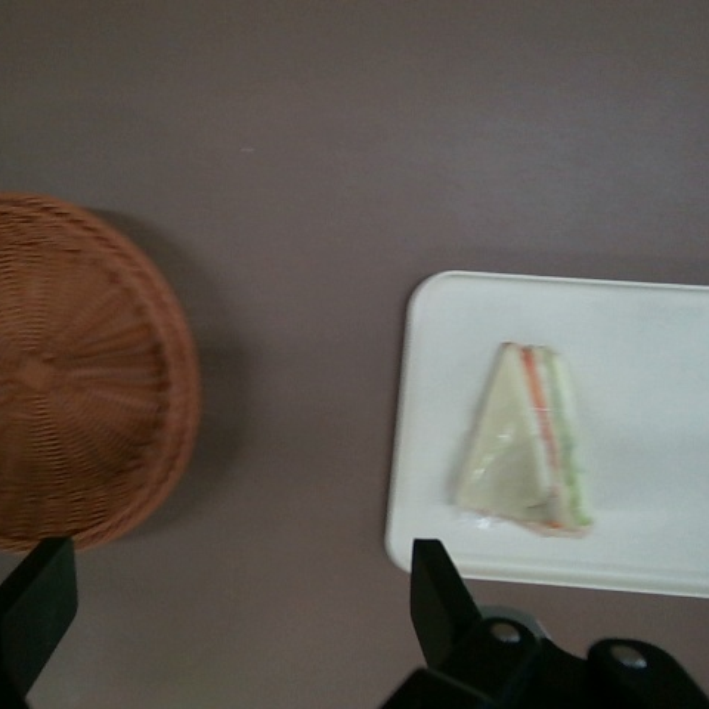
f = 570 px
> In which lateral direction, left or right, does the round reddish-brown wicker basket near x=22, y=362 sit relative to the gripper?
left
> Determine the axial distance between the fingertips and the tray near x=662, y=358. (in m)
0.297 metres
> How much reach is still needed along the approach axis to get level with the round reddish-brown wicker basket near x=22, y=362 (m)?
0.326 metres
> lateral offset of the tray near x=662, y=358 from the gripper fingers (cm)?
31.2 centimetres right
